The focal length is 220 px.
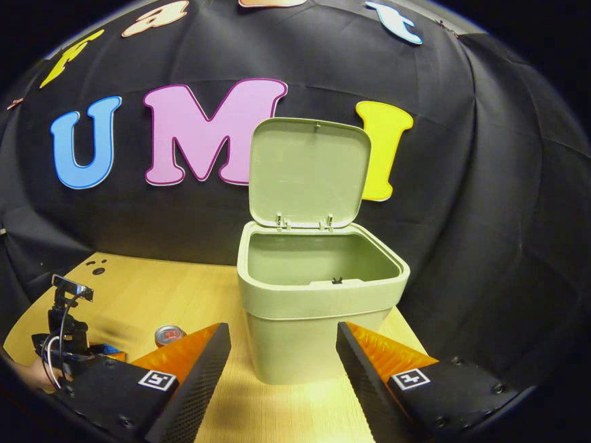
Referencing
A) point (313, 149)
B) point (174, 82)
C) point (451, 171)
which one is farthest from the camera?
point (451, 171)

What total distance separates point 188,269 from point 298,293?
0.602 m

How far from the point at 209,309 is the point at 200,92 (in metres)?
0.612

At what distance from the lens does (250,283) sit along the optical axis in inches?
7.65

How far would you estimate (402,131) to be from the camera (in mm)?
482

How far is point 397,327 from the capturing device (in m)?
0.456

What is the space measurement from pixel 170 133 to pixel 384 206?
61.1cm

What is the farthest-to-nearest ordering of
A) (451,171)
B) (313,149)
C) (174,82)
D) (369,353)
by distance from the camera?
(451,171), (174,82), (313,149), (369,353)

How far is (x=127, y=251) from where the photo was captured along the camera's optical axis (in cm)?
61.9

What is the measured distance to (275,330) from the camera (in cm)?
21.3

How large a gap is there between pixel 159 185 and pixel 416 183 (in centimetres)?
72.3

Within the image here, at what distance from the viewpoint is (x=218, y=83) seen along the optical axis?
386 millimetres

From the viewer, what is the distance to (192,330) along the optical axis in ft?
1.350

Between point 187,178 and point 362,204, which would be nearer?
point 187,178

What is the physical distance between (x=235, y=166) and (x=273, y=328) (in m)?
0.420

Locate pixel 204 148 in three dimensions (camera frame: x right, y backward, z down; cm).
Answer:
(-21.2, -46.1, -20.0)

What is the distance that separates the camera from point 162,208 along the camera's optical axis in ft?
1.758

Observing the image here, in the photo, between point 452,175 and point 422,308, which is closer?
point 452,175

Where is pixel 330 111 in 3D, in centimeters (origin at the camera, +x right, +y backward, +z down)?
(8.7, -45.5, -29.7)

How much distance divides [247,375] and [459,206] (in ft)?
2.655

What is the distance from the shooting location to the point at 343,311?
21.3 cm

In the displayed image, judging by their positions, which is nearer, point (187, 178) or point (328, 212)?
point (328, 212)

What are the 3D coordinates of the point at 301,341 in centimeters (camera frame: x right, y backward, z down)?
(1.0, -22.7, 16.3)
